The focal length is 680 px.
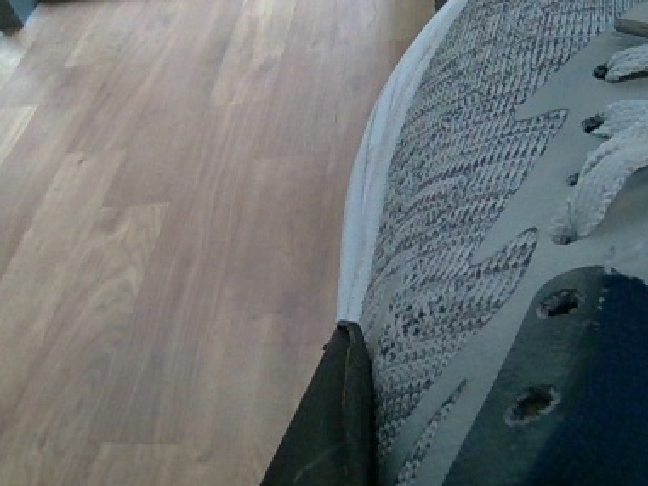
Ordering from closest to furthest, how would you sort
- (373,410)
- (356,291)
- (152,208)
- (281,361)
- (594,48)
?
(373,410), (594,48), (356,291), (281,361), (152,208)

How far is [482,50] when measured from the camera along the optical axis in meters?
0.126

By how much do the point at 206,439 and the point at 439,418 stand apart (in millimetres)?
638

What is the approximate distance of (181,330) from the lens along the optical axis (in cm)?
76.7

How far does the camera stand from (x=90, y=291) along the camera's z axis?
84.0cm

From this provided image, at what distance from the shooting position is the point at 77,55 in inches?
50.03

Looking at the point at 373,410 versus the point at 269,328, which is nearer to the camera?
the point at 373,410

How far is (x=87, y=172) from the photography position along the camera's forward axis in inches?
39.58

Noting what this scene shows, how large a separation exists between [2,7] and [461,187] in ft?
5.118

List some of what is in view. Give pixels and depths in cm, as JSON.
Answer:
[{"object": "lifted sneaker", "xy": [528, 123], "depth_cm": 10.2}]

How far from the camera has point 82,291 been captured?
0.843 meters

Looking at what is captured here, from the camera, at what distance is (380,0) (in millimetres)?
1134

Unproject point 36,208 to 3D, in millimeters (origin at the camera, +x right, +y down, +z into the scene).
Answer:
(-420, -51, 977)

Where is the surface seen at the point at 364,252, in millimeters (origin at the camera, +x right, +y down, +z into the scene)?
(9, 2, 147)

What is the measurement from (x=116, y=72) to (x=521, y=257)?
1220 mm

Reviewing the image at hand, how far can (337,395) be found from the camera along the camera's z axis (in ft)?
0.271

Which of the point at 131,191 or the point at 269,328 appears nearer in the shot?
the point at 269,328

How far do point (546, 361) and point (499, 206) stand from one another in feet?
0.101
